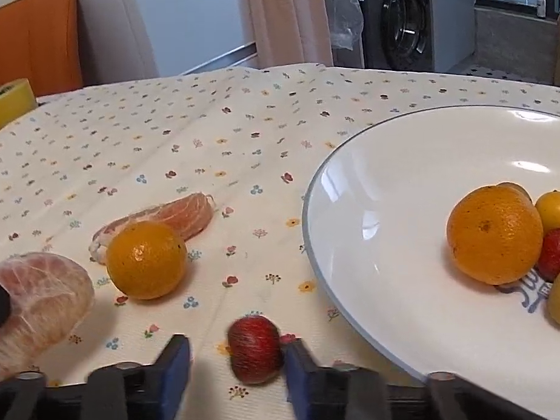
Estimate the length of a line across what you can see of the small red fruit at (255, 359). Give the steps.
True size ≈ 2.7 cm
Edges: (251, 314), (258, 385)
Apparent size = √((258 − 251)² + (385 − 314)²) = 71 px
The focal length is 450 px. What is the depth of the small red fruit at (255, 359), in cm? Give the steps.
Distance from the camera = focal length × true size / apparent size = 450 × 2.7 / 71 = 17.1 cm
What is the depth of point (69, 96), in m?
0.522
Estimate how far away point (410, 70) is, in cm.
170.1
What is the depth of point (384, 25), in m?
1.482
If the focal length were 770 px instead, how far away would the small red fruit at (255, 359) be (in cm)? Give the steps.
Distance from the camera = focal length × true size / apparent size = 770 × 2.7 / 71 = 29.3 cm
